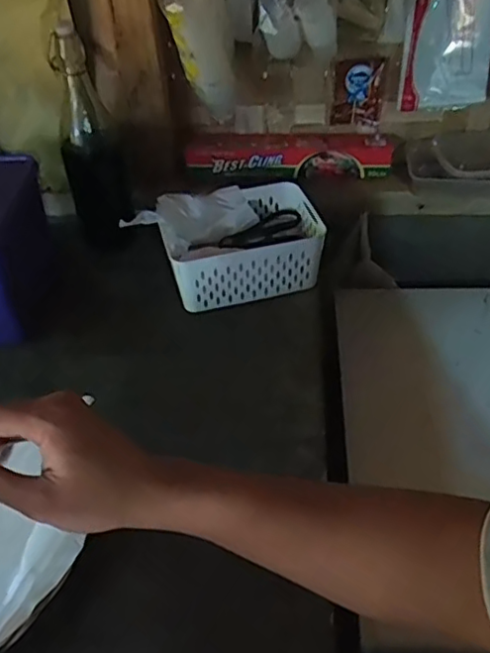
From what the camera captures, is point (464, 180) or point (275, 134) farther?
point (275, 134)

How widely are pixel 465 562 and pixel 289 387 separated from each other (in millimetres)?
356

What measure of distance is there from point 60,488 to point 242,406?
0.345 metres

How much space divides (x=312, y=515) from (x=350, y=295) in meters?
0.580

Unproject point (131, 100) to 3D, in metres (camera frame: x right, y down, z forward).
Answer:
(-0.168, -0.333, 0.872)

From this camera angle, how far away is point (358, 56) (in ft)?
2.842

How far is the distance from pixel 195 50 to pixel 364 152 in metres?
0.305

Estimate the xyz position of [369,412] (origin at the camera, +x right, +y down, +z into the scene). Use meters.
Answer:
(0.175, 0.121, 0.834)

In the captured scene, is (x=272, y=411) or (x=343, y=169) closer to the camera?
(x=272, y=411)

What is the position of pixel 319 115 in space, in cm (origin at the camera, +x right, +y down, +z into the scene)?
(11.4, -32.5, 90.9)

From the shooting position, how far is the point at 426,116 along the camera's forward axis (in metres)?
0.879

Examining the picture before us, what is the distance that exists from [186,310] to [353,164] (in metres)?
0.352

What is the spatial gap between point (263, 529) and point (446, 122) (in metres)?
0.726

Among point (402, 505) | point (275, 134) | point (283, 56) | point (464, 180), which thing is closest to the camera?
point (402, 505)

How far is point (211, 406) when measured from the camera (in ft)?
2.168

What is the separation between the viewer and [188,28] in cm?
68.5

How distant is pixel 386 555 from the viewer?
1.172 ft

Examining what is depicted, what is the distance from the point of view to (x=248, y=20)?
0.810 metres

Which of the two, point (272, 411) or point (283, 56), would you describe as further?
point (283, 56)

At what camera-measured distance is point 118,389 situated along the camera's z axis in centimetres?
66.5

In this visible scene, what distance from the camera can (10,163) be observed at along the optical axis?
0.737m

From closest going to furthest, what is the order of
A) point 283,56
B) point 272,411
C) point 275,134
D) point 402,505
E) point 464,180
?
point 402,505 < point 272,411 < point 283,56 < point 464,180 < point 275,134

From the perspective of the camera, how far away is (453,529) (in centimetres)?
36.2
